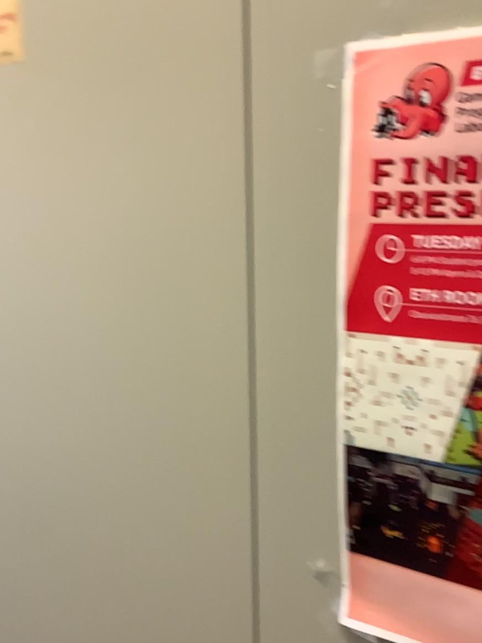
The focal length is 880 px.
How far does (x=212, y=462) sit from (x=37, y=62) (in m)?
0.39

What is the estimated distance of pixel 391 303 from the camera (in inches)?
23.5

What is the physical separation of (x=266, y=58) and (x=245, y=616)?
1.46ft

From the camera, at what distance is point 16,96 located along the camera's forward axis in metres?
0.82

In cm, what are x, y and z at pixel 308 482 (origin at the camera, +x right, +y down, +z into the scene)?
(5, 12, 67)

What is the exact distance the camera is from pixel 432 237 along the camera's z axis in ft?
1.88

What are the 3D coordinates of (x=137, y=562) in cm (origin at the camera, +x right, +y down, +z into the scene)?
(-9, 22, 81)

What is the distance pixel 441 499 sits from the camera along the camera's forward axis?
1.95ft

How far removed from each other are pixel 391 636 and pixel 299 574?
0.29 feet

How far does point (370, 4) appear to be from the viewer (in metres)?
0.59

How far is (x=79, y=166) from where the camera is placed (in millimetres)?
785

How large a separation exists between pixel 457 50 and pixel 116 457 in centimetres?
46

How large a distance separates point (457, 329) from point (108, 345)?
34 centimetres

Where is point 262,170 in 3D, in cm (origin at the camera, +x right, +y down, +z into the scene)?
(2, -11, 66)

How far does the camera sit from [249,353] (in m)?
0.69

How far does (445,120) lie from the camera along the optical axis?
1.84 feet

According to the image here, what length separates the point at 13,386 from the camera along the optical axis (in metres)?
0.89

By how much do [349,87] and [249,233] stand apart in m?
0.14
